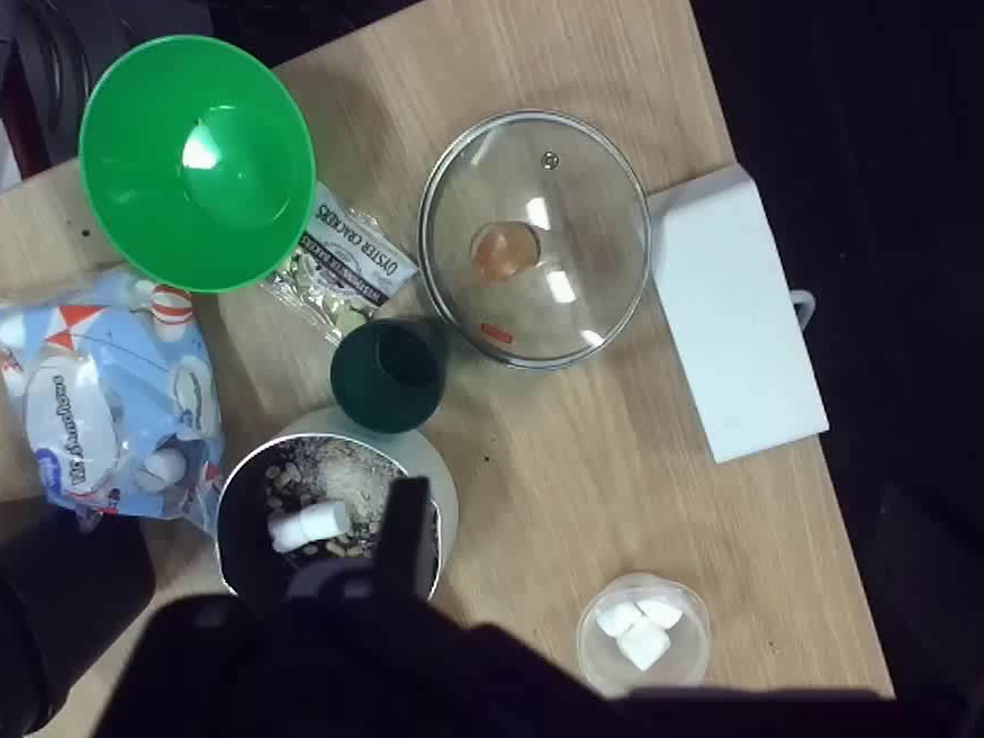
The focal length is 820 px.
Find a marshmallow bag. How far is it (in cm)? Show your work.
Location: (113, 393)
Edges: (78, 285), (150, 518)
Apparent span = sqrt((150 - 78)^2 + (518 - 285)^2) = 244 px
Actual span: about 17.6 cm
Depth = focal length * actual span / apparent span = 820 * 17.6 / 244 = 59.1 cm
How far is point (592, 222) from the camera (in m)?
0.582
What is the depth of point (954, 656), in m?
0.134
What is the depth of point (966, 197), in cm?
126.7
